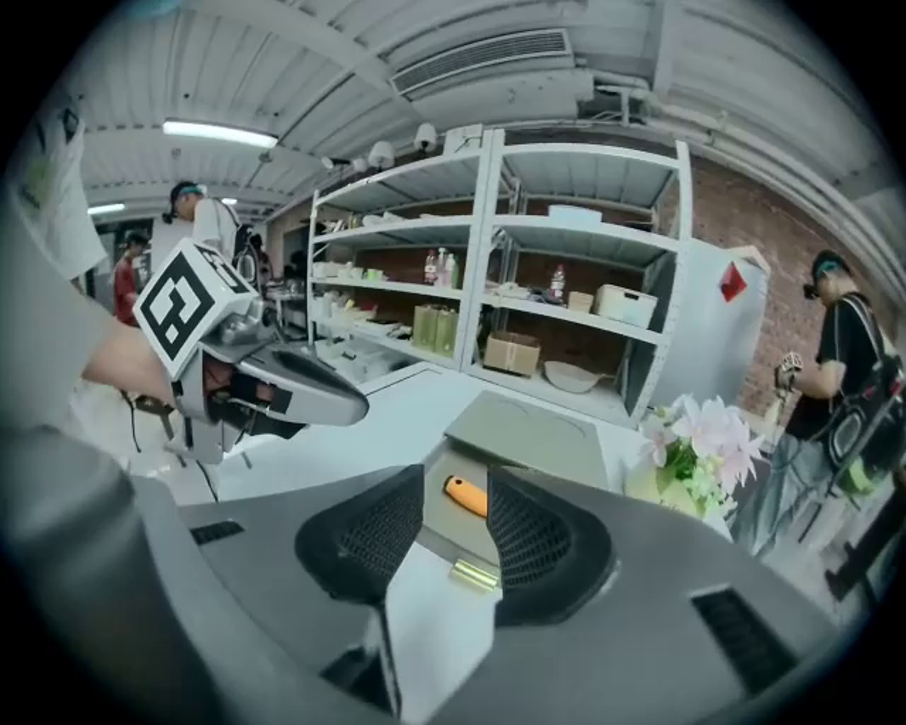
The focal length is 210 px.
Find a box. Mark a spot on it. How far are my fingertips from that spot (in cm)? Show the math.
Where the fingertips would meet: at (441, 463), depth ≈ 10.7 cm
Box: at (511, 351), depth ≈ 110.6 cm
Forward = object depth − fingertip depth = 110.6 − 10.7 = 99.9 cm
Right of the fingertips ≈ 30.9 cm
Down from the fingertips ≈ -11.0 cm
Straight-line distance = √(forward² + right² + down²) = √(99.9² + 30.9² + (-11.0)²) = 105.1 cm
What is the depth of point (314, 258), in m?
2.00
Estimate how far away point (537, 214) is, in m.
1.37
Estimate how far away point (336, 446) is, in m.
0.30
